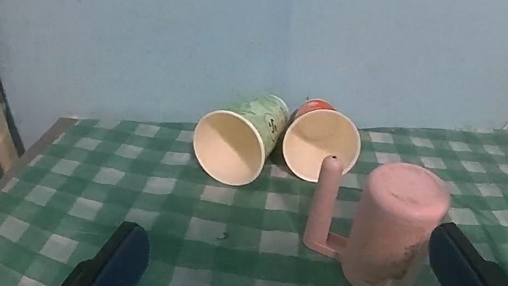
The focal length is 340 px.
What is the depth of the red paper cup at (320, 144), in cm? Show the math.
True size: about 9.1 cm
Opposite edges: (299, 177), (341, 113)
Apparent size = sqrt((341 - 299)^2 + (177 - 113)^2) = 77 px
Distance from the camera = focal length * true size / apparent size = 340 * 9.1 / 77 = 40.2 cm
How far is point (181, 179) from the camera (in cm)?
37.7
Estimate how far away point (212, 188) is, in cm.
36.7
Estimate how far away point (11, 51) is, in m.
0.429
